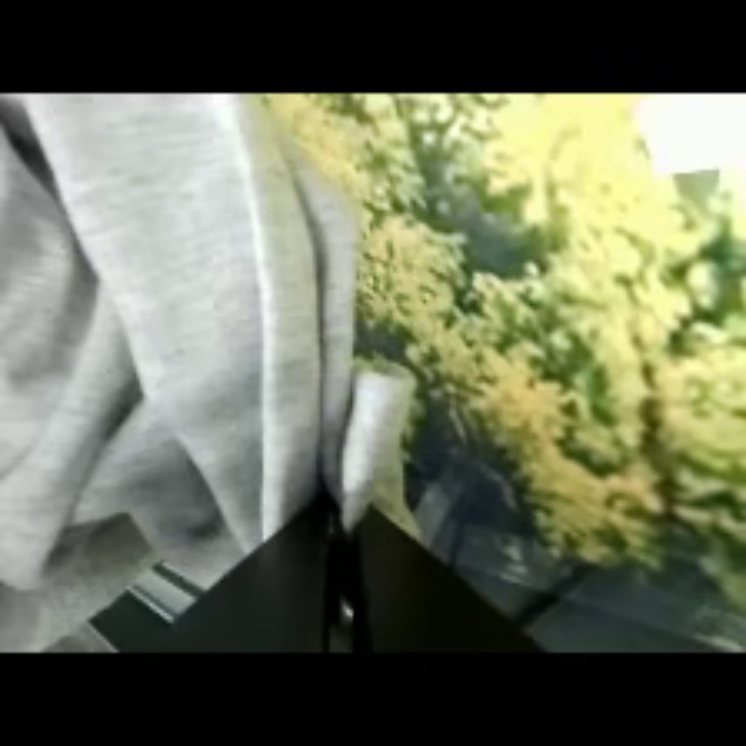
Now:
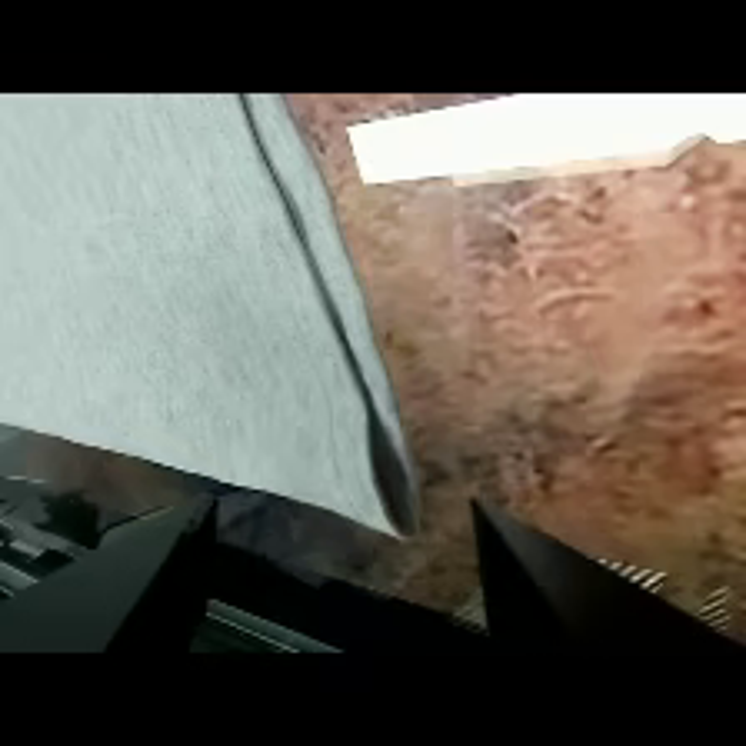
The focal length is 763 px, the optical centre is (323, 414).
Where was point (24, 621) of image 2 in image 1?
on the gripper
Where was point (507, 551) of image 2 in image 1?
on the gripper
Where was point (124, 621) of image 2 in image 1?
on the gripper
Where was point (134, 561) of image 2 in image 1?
on the gripper
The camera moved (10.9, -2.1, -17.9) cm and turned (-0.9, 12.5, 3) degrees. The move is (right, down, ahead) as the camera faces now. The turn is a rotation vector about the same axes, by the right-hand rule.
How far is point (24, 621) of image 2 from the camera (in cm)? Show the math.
In image 1: it moves with the camera, so can't triangulate
Depth by eye ~ 10.5 cm
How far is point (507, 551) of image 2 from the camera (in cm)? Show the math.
In image 1: it moves with the camera, so can't triangulate
Depth by eye ~ 13.8 cm
